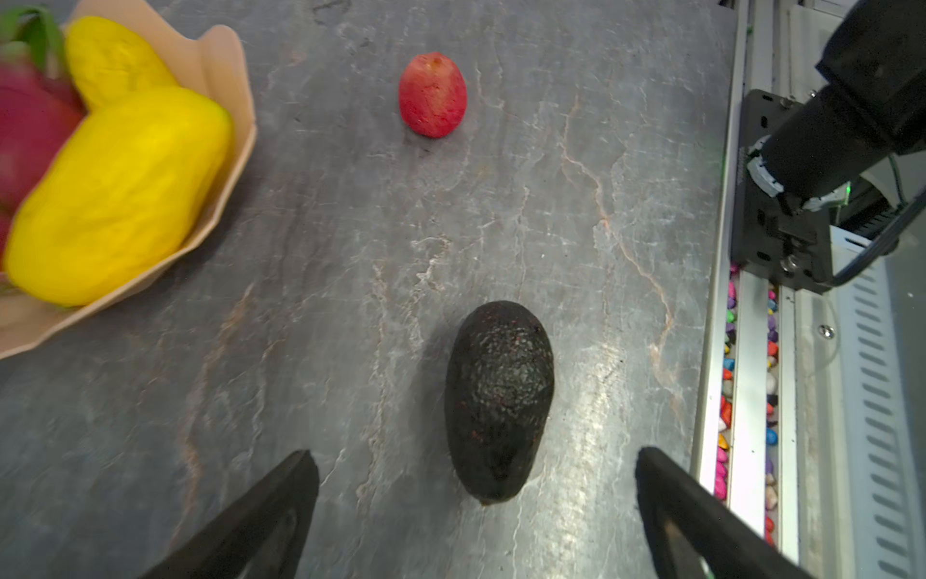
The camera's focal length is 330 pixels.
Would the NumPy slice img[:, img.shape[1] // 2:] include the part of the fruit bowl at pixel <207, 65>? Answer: No.
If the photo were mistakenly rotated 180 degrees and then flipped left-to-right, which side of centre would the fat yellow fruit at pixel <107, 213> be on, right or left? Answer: Left.
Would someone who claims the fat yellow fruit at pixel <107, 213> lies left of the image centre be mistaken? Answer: No.
